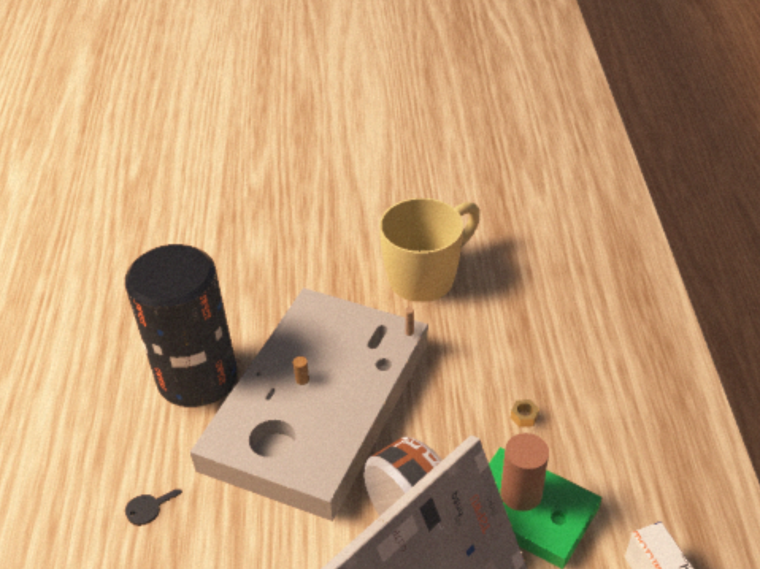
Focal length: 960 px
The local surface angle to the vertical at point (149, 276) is 90°.
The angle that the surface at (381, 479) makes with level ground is 89°.
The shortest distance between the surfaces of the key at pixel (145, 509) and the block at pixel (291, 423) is 0.019 m.
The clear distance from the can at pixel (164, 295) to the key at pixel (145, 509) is 0.075 m.
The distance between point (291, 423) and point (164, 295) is 0.134 m.
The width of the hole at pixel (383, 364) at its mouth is 0.013 m.
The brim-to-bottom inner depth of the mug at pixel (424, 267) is 0.062 m.
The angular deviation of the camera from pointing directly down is 46°.
